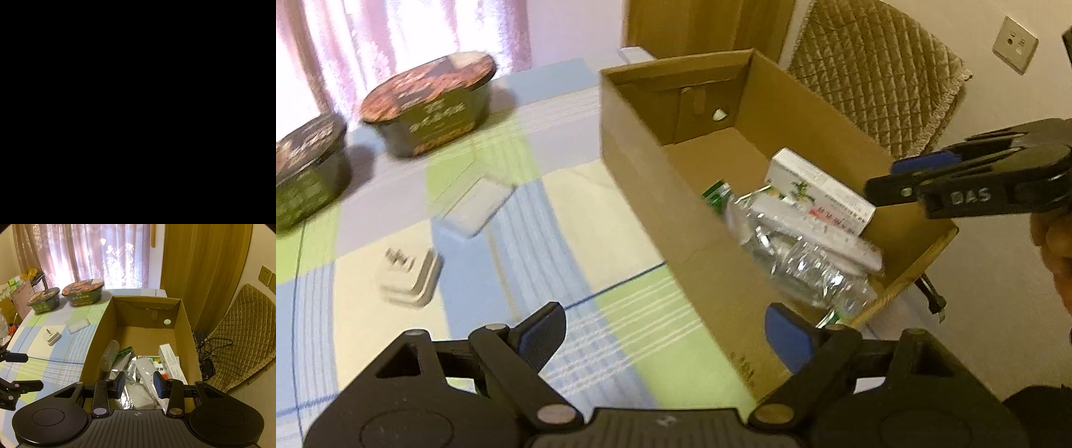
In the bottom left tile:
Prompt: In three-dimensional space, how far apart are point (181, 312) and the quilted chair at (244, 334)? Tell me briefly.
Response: Around 43.9cm.

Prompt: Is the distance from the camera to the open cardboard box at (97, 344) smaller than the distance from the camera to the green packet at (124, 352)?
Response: Yes

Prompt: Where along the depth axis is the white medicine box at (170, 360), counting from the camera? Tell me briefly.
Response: Depth: 29.4cm.

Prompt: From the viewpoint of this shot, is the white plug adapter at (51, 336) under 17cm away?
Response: No

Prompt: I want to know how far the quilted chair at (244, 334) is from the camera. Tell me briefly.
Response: Around 48.5cm.

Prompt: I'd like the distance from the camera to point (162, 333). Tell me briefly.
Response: The depth is 43.9cm.

